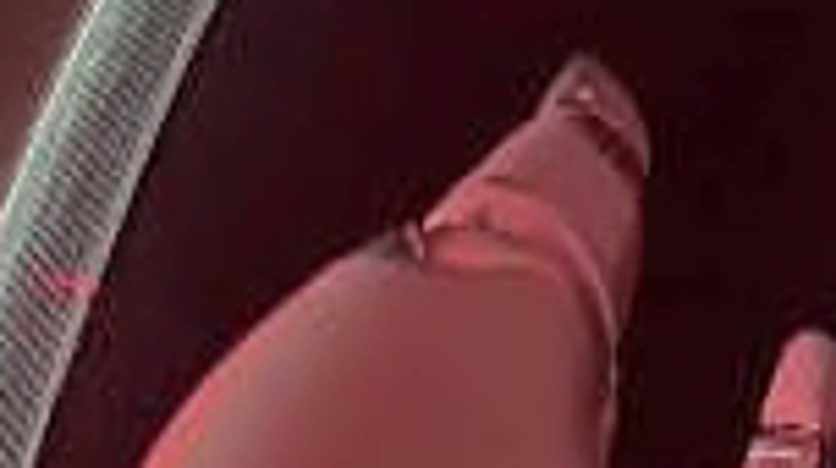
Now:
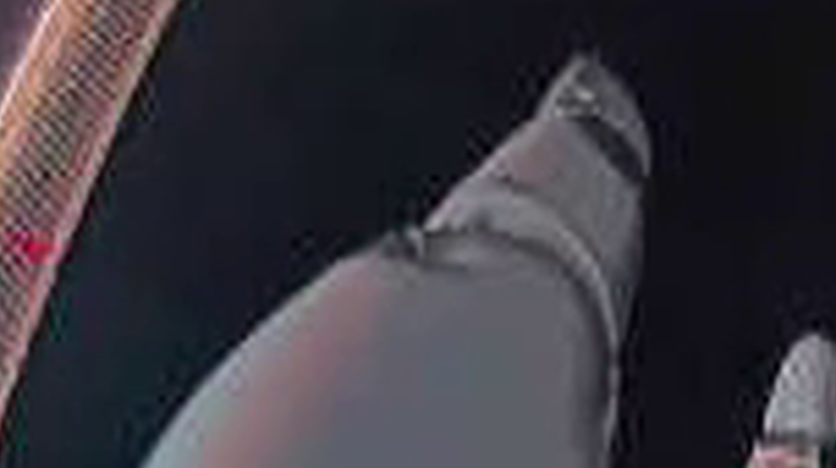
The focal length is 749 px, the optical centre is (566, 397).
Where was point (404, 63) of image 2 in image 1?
[432, 92]
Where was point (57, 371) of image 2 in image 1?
[94, 404]
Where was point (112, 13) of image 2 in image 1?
[138, 49]
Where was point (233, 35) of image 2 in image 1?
[260, 68]
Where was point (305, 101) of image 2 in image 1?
[334, 132]
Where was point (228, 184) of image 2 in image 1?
[260, 216]
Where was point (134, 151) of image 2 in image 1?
[165, 185]
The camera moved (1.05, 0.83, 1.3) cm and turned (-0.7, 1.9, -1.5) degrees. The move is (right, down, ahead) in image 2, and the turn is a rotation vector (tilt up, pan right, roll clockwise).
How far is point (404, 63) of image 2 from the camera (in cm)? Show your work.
Match in image 1: (432, 92)
Lens distortion: too large to triangulate
Estimated depth: about 87.4 cm
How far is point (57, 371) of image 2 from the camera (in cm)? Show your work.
Match in image 1: (94, 404)
Lens distortion: too large to triangulate
Estimated depth: about 97.7 cm
